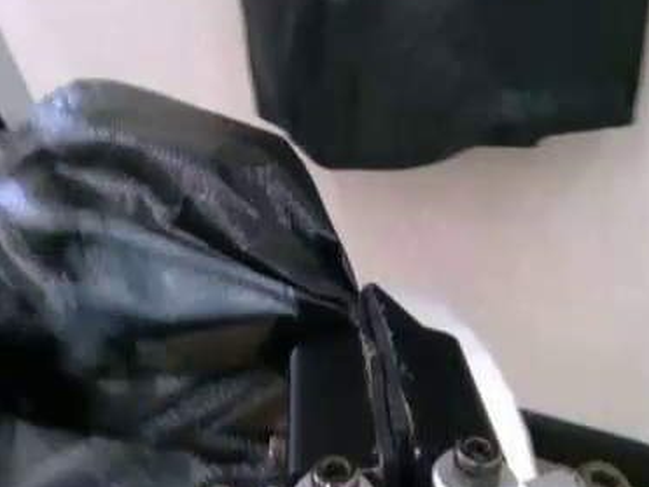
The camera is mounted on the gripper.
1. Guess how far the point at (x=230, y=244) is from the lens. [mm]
136
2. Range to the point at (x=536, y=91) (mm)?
401
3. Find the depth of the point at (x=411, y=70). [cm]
39.3
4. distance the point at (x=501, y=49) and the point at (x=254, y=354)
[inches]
12.2
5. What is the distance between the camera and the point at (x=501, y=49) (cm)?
38.9
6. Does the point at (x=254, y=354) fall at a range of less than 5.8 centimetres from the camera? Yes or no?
no
